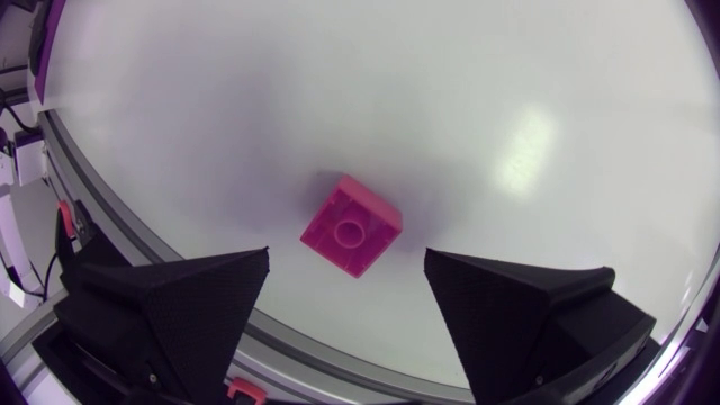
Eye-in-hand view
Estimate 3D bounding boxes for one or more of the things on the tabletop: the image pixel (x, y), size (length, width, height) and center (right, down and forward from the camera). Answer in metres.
pink plastic block: [352, 228]; [0.035, 0.033, 0.021]; [-0.002, 0.010, 0.117] m

